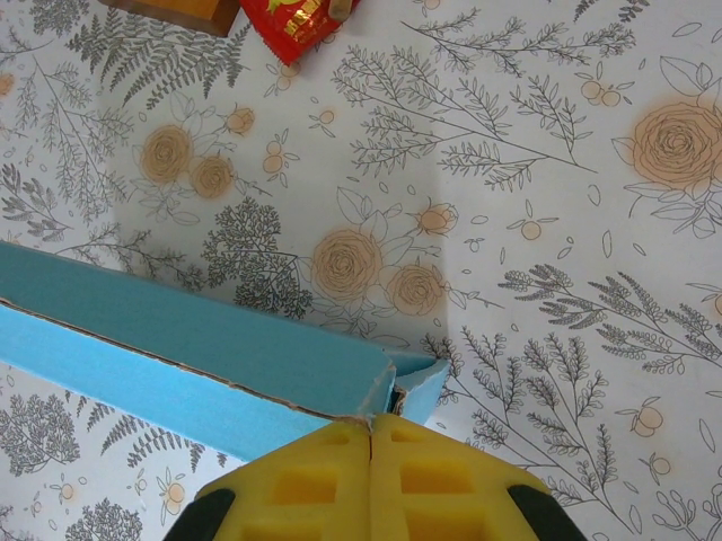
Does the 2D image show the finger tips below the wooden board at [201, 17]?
Yes.
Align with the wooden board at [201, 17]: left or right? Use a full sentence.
Relative to my fingers, the wooden board at [201, 17] is on my left.
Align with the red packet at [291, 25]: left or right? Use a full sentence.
Relative to my fingers, the red packet at [291, 25] is on my left.
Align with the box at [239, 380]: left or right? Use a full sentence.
Relative to my fingers, the box at [239, 380] is on my left.
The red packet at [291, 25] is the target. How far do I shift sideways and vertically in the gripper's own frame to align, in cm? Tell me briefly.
The gripper should go 4.1 centimeters left and 9.3 centimeters up.
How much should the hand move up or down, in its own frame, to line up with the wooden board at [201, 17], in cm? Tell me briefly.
Go 10.0 centimeters up.
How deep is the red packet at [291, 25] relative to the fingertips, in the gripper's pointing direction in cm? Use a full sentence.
Along the gripper's pointing direction, the red packet at [291, 25] lies ahead of the fingertips by 21.8 centimeters.
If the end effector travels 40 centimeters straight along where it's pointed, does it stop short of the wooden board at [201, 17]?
no
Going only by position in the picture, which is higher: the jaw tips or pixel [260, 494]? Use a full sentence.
In the picture, the jaw tips appear higher than pixel [260, 494].
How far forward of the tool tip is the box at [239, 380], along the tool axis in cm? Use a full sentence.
Ignoring sideways offset, the box at [239, 380] is ahead of the fingertips along the tool axis by 0.6 centimeters.
